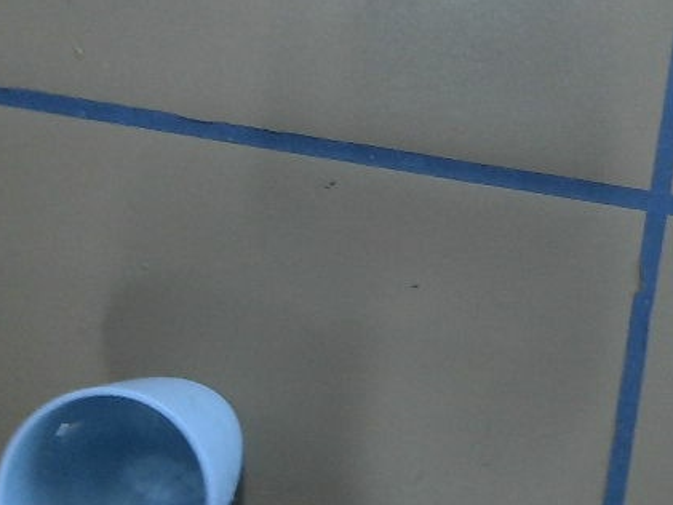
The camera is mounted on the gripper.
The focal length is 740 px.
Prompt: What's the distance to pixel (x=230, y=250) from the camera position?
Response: roughly 0.369 m

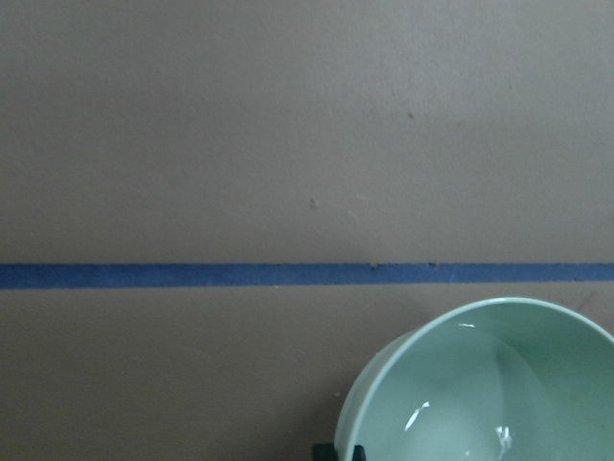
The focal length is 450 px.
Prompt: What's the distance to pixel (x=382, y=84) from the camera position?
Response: roughly 0.221 m

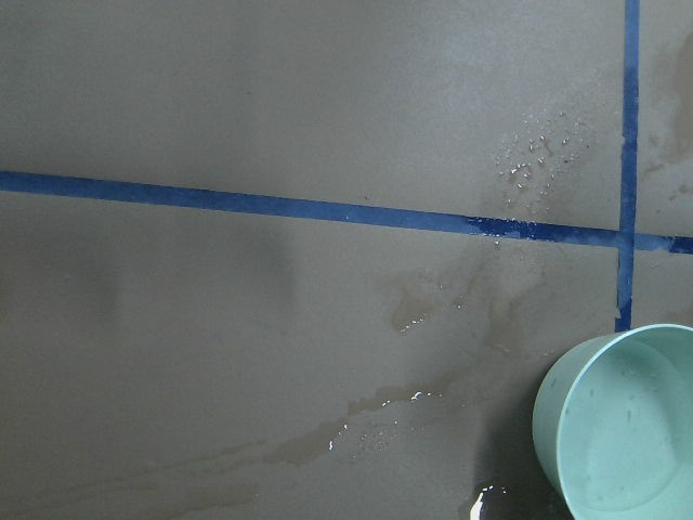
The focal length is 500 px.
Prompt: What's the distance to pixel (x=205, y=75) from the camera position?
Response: roughly 0.261 m

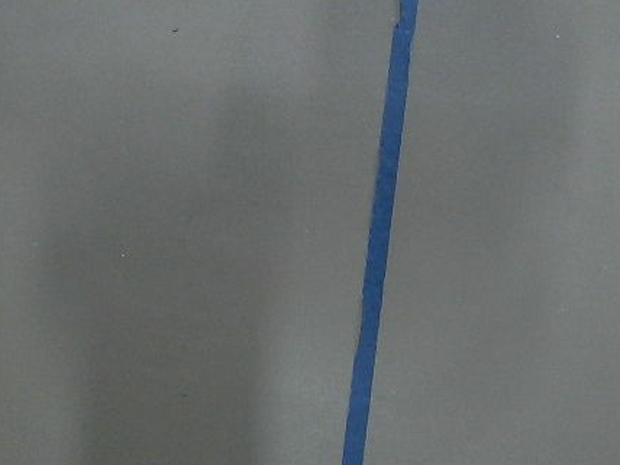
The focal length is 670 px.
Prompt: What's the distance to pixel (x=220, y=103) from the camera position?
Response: roughly 0.323 m

